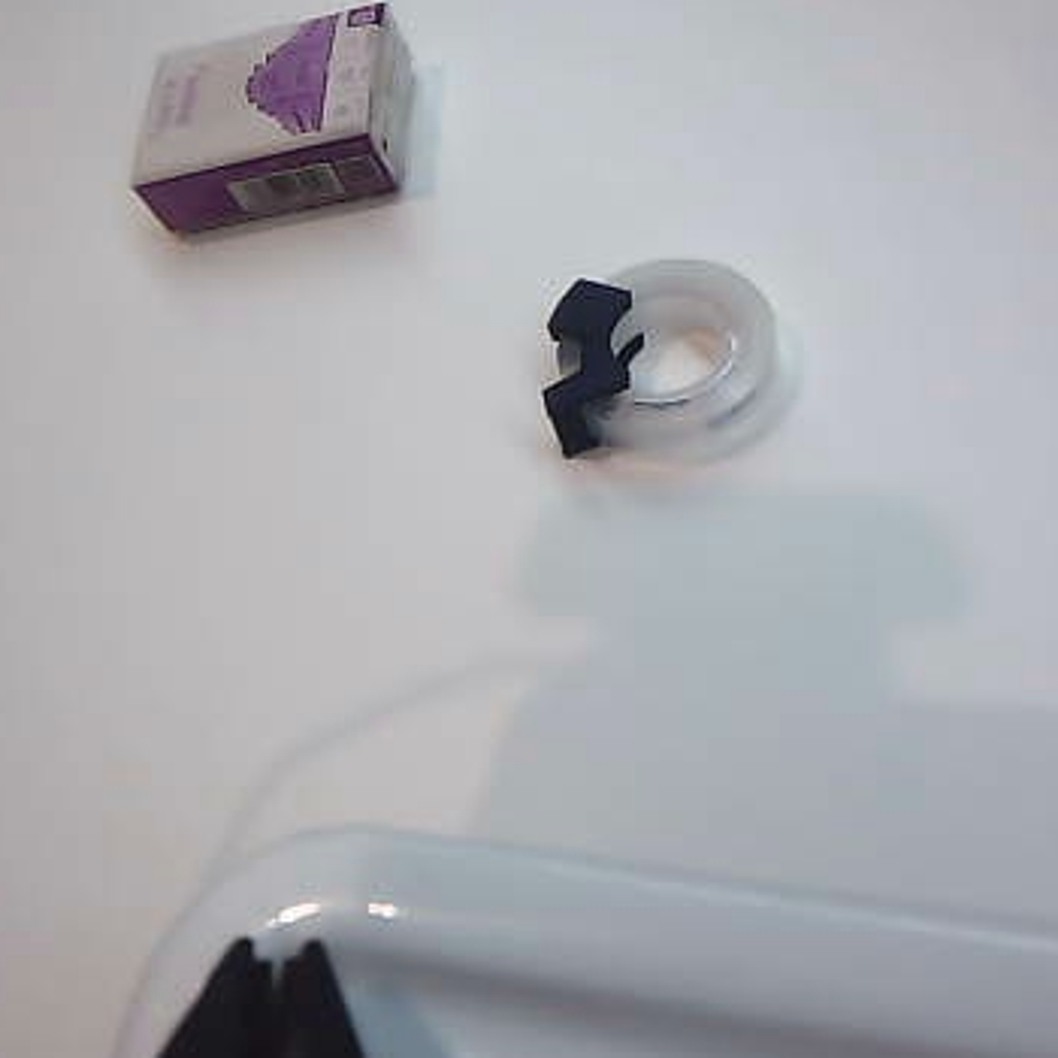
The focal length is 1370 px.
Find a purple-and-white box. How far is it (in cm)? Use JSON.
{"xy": [276, 122], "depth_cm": 38.2}
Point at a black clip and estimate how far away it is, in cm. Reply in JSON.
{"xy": [584, 318], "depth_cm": 31.8}
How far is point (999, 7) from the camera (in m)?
0.348
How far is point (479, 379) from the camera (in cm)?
34.2
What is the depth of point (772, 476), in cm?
29.7
